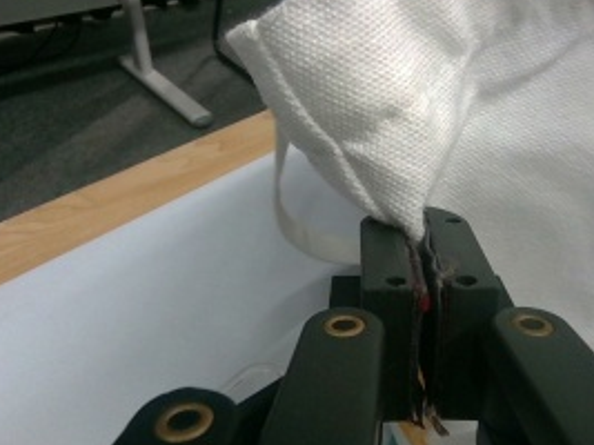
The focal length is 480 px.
Give the depth of pixel (230,96) relative to the camera.
172.2 centimeters.
Compare pixel (76,281) with pixel (94,90): which one is closer to the camera?
Pixel (76,281).
farther from camera: pixel (203,192) or pixel (223,150)?
Pixel (223,150).
Work out whether pixel (228,305) or pixel (388,85) is the more distant one.
Pixel (228,305).
Based on this photo, what's the distance between pixel (223,150) and pixel (388,85)?
38.6 centimeters.
Measure how far pixel (228,305) and pixel (203,192) are from each other.
11.2 centimeters.
How far does pixel (76,281) sit from pixel (94,90)?
154.8 centimeters.
